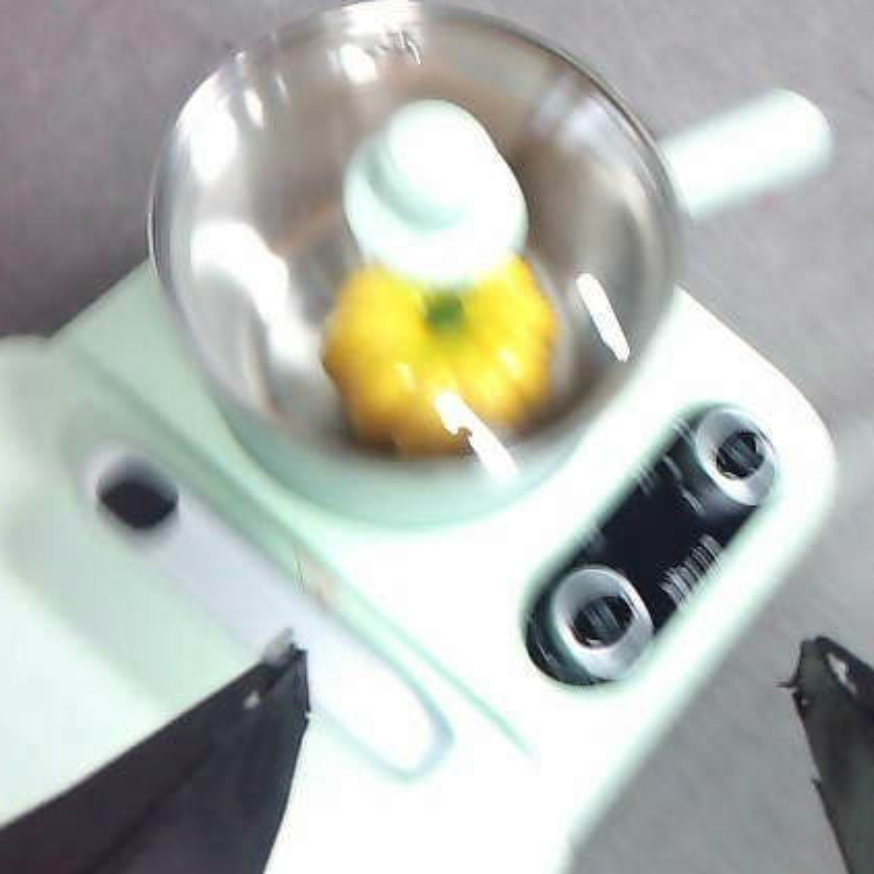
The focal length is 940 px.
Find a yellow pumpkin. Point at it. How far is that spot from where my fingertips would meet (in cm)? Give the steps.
Where the fingertips would meet: at (563, 672), depth: about 12.3 cm
Yellow pumpkin: at (413, 353), depth: about 30.3 cm
Ahead = object depth - fingertip depth = 30.3 - 12.3 = 18.0 cm
Right of the fingertips: about -4.7 cm
Down from the fingertips: about -6.0 cm
Total distance = sqrt(ahead^2 + right^2 + down^2) = sqrt(18.0^2 + (-4.7)^2 + (-6.0)^2) = 19.5 cm
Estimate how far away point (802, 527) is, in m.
0.377
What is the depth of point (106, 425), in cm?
30.3
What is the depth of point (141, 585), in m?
0.292
